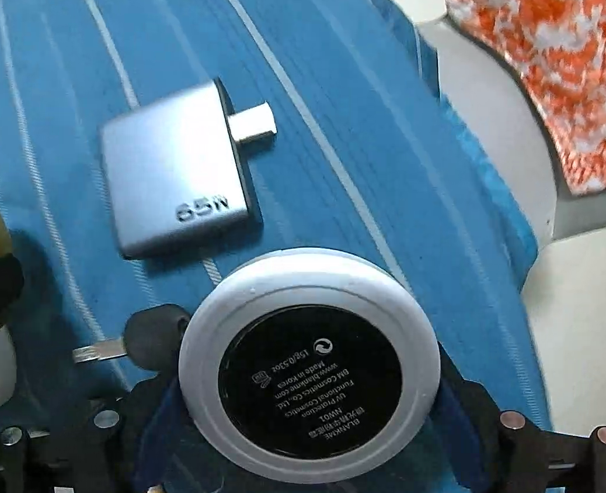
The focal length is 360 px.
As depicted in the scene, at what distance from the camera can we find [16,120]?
15.0 cm

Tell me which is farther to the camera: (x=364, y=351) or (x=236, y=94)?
(x=236, y=94)

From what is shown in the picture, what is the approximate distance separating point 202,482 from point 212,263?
0.365 ft

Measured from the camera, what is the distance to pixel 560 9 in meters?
0.288

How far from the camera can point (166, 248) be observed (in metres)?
0.129

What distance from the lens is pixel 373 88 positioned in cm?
15.0

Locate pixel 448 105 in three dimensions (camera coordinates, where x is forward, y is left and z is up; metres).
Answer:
(0.432, -0.195, 0.191)

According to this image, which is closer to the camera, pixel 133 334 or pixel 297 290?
pixel 297 290

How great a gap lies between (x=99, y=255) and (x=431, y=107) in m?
0.169

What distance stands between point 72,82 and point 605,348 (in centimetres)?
137.1

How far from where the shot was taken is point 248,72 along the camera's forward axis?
5.92 inches

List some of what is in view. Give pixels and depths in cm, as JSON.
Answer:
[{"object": "grey charger", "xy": [177, 188], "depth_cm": 12.2}, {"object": "white compact", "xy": [312, 369], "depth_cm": 8.8}]

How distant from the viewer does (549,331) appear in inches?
32.72

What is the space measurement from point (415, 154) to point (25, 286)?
0.674ft

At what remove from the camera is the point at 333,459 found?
91 mm

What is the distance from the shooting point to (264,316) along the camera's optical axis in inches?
3.39

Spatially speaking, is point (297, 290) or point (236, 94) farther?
point (236, 94)

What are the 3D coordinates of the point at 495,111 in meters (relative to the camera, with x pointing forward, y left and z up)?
(0.445, -0.280, 0.198)
